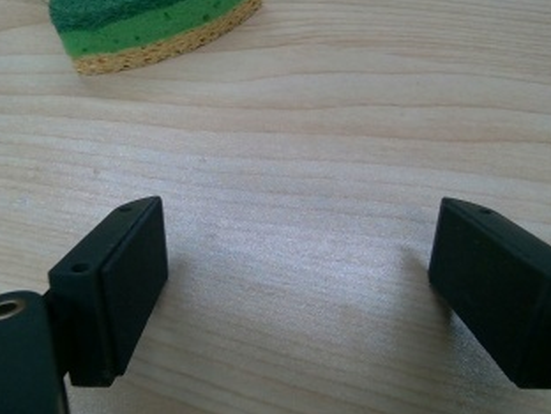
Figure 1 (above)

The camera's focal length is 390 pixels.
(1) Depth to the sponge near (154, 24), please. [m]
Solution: 0.129 metres
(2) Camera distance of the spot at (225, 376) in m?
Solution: 0.093 metres
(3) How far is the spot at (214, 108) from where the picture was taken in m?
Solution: 0.132 metres
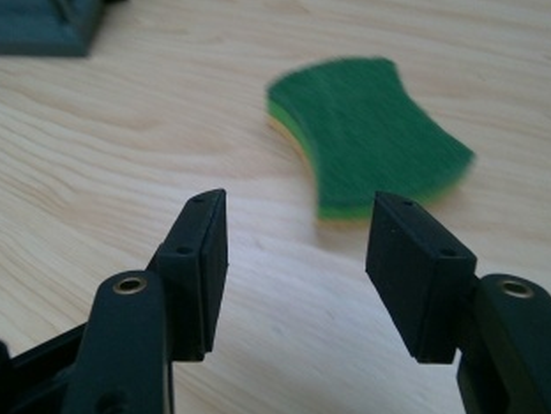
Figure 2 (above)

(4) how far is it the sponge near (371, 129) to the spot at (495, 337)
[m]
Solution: 0.138 metres
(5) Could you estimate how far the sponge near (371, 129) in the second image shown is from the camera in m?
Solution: 0.187 metres
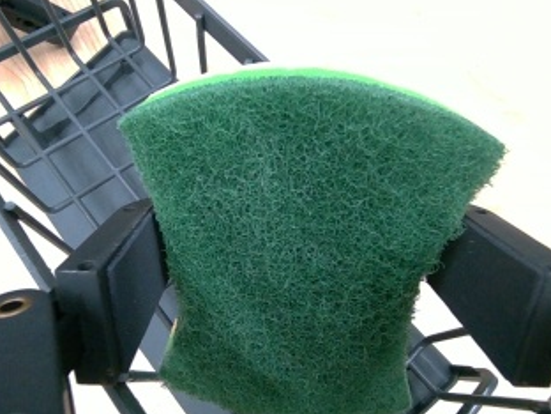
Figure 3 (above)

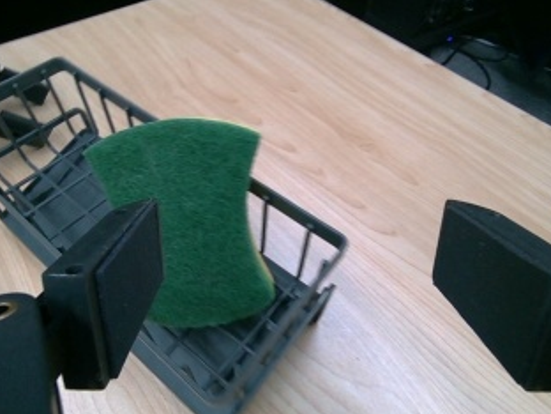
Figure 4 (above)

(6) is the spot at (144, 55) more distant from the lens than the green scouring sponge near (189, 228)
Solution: yes
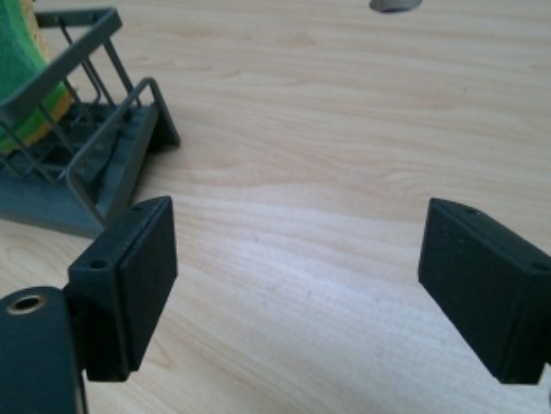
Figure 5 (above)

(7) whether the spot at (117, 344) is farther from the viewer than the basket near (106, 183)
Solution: no
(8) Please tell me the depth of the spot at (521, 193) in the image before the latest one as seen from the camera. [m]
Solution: 0.342 metres
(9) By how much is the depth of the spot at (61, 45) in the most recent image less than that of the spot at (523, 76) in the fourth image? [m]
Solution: 1.239 metres
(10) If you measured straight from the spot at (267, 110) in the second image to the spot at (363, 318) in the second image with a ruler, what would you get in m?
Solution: 0.124 metres
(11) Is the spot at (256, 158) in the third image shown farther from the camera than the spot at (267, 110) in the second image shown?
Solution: no
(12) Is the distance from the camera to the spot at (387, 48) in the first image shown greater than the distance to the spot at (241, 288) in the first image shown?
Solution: yes
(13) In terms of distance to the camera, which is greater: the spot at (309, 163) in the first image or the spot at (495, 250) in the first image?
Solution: the spot at (309, 163) in the first image
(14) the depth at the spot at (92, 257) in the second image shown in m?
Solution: 0.182 metres
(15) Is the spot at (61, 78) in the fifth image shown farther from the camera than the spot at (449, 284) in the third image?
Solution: yes
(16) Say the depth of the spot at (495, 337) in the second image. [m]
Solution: 0.063 metres
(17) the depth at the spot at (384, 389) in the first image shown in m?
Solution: 0.092 metres
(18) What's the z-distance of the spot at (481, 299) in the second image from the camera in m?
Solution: 0.071 metres
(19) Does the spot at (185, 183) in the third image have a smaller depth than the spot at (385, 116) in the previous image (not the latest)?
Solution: yes
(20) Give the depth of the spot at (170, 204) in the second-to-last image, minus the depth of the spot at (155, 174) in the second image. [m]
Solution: -0.039 metres
